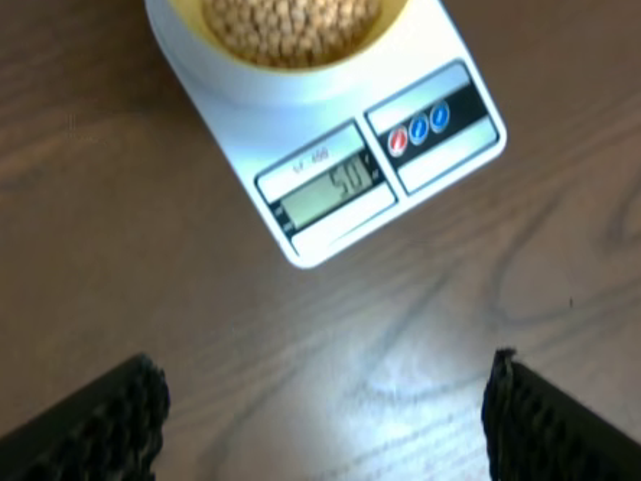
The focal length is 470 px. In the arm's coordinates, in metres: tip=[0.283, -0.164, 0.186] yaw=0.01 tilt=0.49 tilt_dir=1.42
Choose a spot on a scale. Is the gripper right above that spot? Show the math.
Scale: at (344, 158)
Going straight down, the gripper lands at: (301, 284)
Gap right in the picture ≈ 0.023 m
Gap up in the picture ≈ 0.075 m
Picture right, in the arm's axes = (cos(yaw), sin(yaw)) = (cos(0.01), sin(0.01)) = (1.000, 0.010)
Picture up, in the arm's axes = (-sin(yaw), cos(yaw)) = (-0.010, 1.000)
Move = gap right * picture right + gap up * picture up = 0.023 * (1.000, 0.010) + 0.075 * (-0.010, 1.000) = (0.022, 0.075) m
New position = tip + move = (0.283, -0.164) + (0.022, 0.075) = (0.305, -0.089) m
Distance to move = sqrt(0.022^2 + 0.075^2) = 0.078 m
Lined up (within 0.02 m)? 0.078 >= 0.02, so no
